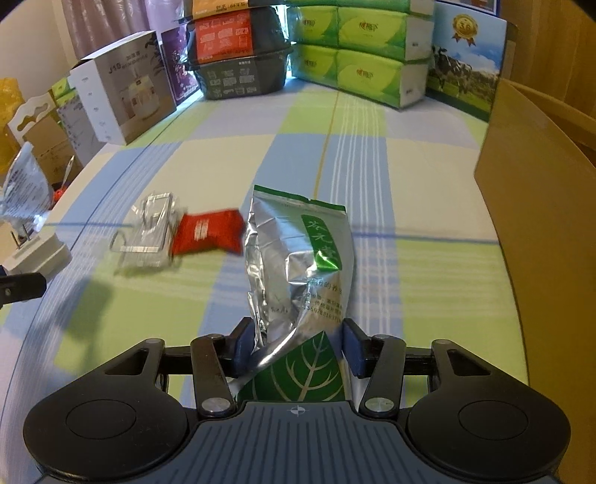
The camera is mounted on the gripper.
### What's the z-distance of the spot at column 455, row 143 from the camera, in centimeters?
32.3cm

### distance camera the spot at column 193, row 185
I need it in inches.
11.9in

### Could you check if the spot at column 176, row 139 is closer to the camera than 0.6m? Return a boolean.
True

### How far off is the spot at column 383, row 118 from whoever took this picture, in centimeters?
37.0cm

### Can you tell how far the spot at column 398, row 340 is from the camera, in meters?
0.092m

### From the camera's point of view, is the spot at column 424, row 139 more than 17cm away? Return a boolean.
True

